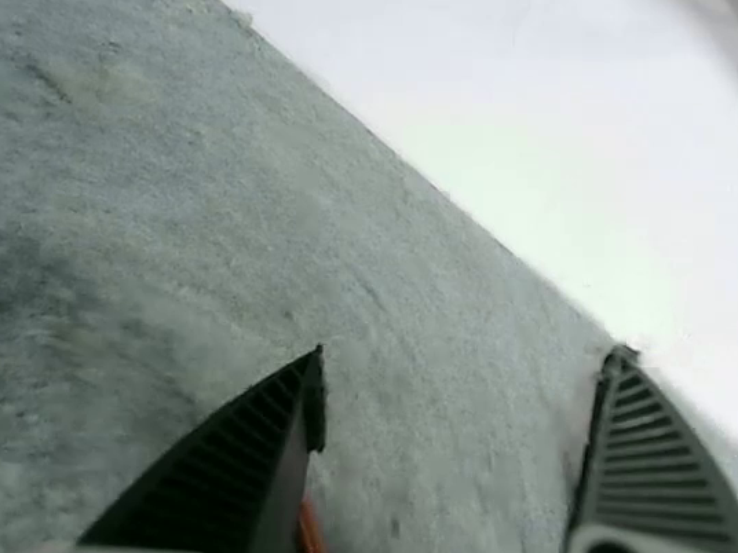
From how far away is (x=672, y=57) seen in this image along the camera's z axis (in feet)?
1.324

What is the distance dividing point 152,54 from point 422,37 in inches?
6.95

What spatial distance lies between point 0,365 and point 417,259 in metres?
0.256

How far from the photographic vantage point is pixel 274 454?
0.335ft

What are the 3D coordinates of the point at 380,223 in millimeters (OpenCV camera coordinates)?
(7, -33, 387)

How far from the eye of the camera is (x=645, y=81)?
416 mm

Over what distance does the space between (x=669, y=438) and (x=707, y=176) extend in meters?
0.424

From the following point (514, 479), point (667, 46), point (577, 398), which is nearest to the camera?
point (514, 479)

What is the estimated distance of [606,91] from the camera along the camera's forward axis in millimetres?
422

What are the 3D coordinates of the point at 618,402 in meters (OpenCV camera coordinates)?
(0.043, 0.022, 0.107)

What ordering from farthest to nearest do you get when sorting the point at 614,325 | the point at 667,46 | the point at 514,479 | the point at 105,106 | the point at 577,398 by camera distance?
the point at 614,325
the point at 577,398
the point at 667,46
the point at 514,479
the point at 105,106

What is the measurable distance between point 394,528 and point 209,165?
187 mm

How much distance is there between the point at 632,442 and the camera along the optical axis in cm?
9.7

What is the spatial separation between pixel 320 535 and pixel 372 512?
0.031m

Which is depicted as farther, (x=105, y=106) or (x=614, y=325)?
(x=614, y=325)

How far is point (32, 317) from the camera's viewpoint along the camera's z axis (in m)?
0.201

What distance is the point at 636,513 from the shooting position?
8.3 cm

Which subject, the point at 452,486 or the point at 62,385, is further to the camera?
the point at 452,486

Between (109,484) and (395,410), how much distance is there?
144mm

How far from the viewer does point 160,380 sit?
0.721 feet

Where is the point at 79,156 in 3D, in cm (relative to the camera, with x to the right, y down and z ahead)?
(-11.7, -4.9, 25.0)

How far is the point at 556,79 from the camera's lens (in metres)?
0.420

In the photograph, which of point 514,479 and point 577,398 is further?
point 577,398
